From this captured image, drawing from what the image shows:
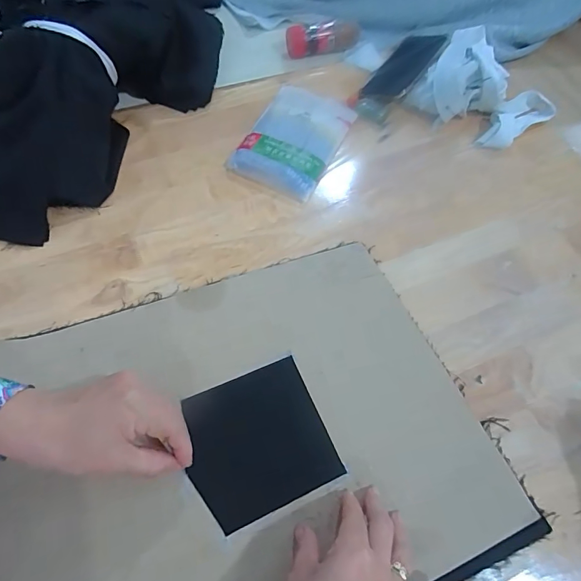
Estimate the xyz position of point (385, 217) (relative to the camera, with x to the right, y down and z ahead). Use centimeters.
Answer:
(11.3, -8.7, 48.9)

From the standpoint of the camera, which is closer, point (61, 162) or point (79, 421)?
point (79, 421)

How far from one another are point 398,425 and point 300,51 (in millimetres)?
560

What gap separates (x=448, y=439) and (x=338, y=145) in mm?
368

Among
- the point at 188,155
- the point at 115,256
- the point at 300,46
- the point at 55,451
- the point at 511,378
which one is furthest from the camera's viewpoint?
the point at 300,46

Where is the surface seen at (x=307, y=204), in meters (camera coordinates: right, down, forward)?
(0.021, -0.104, 0.496)

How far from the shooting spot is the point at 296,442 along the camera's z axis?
366mm

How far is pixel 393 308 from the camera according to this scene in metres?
0.433

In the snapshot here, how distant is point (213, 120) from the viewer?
0.558 metres

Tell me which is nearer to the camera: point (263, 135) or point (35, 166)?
point (35, 166)

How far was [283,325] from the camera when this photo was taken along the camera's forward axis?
0.413 metres

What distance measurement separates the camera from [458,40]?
1.891 ft

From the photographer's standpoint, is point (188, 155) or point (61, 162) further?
point (188, 155)

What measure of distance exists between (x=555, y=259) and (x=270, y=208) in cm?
33.7

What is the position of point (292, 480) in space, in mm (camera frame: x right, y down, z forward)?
(2, 162, 349)

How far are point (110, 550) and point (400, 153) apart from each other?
0.530 m

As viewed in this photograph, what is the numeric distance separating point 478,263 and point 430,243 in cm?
5.6

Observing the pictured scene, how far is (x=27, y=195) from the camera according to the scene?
17.81 inches

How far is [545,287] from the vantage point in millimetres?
454

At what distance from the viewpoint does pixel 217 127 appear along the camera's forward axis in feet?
1.805

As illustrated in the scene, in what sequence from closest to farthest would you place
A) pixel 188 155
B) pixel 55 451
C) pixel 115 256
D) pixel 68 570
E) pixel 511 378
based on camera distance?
1. pixel 55 451
2. pixel 68 570
3. pixel 511 378
4. pixel 115 256
5. pixel 188 155

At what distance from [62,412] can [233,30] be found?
2.081ft

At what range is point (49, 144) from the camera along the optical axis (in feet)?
1.423
